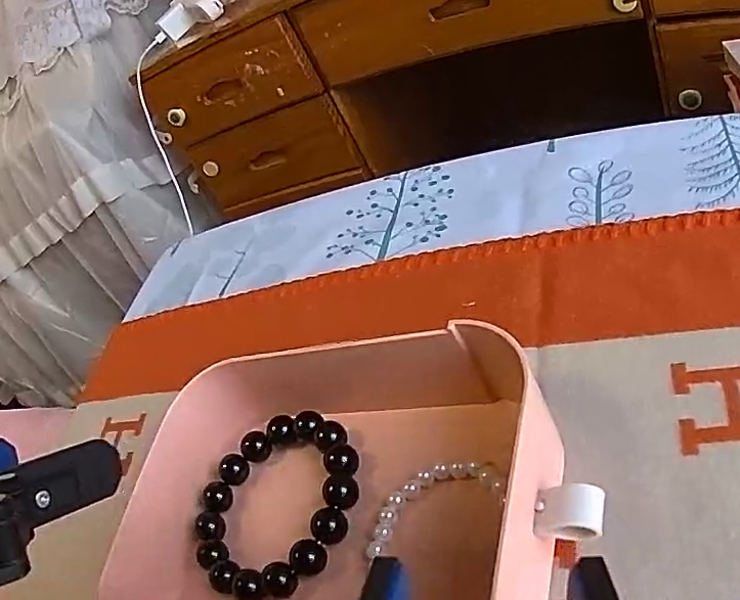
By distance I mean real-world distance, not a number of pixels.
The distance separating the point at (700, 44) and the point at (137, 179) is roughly 1005 millimeters.
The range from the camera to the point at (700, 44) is 720 millimeters.
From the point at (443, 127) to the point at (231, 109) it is 403 millimeters.
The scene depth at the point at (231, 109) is 1036 millimeters.
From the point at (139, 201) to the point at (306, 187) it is 343 millimeters.
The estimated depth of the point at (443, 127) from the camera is 1179 millimeters.
